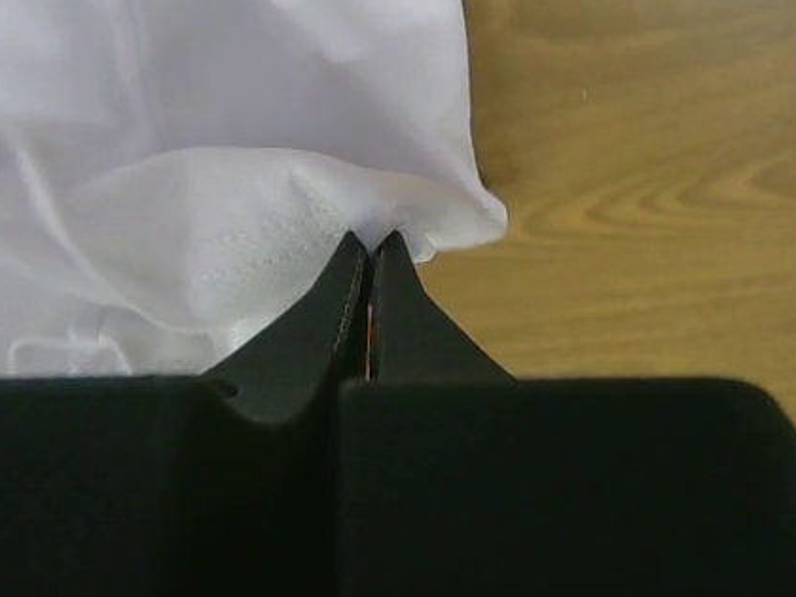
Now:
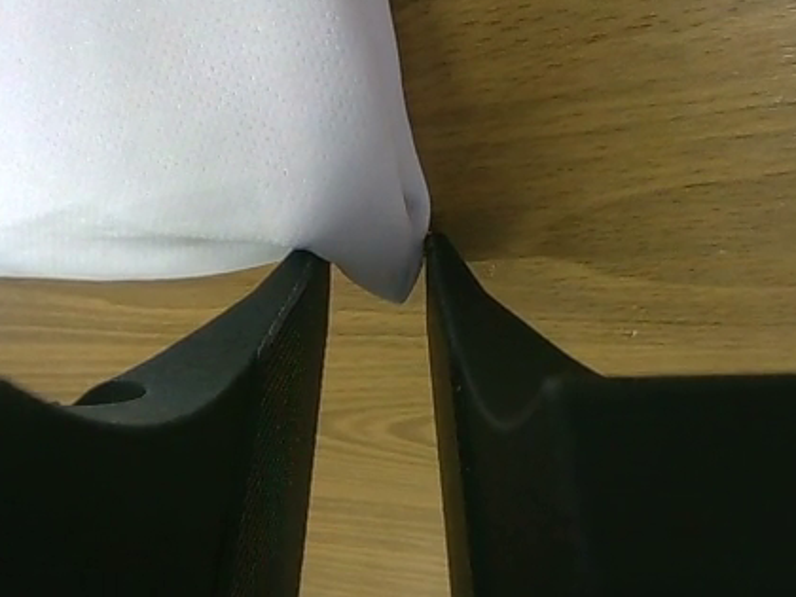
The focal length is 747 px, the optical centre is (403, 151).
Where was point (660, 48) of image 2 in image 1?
out of view
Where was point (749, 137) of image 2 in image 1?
out of view
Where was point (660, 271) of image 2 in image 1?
[597, 29]
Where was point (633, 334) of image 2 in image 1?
[585, 95]
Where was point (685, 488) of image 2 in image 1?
on the gripper
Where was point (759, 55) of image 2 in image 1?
out of view
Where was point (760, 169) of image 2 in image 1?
out of view
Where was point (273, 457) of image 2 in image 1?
on the gripper
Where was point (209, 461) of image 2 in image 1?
on the gripper
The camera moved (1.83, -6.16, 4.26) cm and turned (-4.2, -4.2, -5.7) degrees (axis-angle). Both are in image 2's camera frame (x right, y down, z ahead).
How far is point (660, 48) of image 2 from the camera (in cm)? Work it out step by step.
In image 1: out of view, so can't triangulate
Estimated depth: about 11.1 cm
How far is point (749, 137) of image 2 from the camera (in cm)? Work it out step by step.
In image 1: out of view, so can't triangulate
Estimated depth: about 11.7 cm
